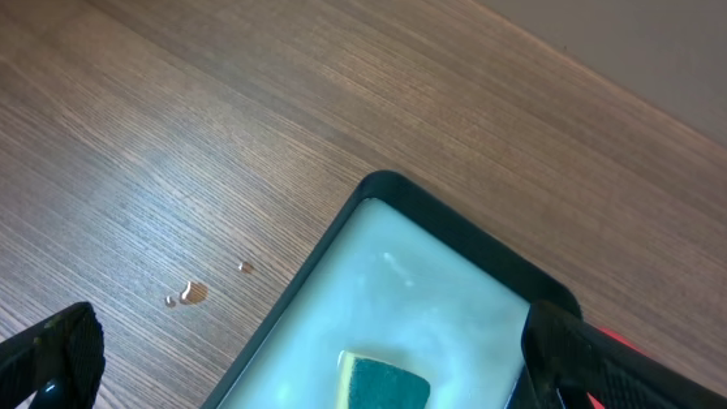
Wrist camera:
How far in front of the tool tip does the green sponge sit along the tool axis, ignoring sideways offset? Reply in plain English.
The green sponge: 11.1 cm.
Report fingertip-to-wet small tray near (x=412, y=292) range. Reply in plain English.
24.9 cm, roughly.
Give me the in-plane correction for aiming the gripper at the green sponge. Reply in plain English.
Move 4.2 cm right and 16.7 cm down to align with the green sponge.
